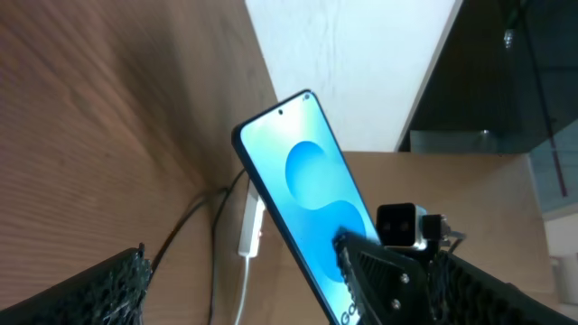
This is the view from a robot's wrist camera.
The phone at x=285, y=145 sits 100 millimetres from the gripper's fingertips.
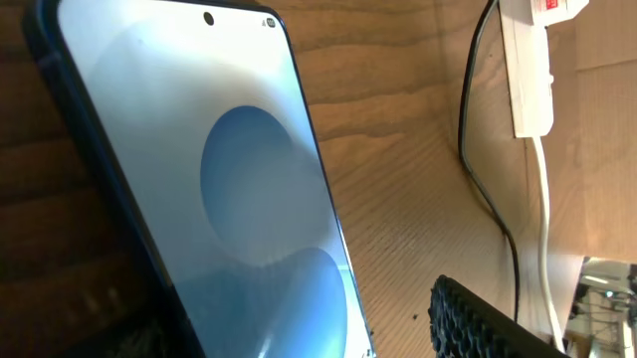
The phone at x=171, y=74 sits 71 millimetres from the gripper's fingertips.
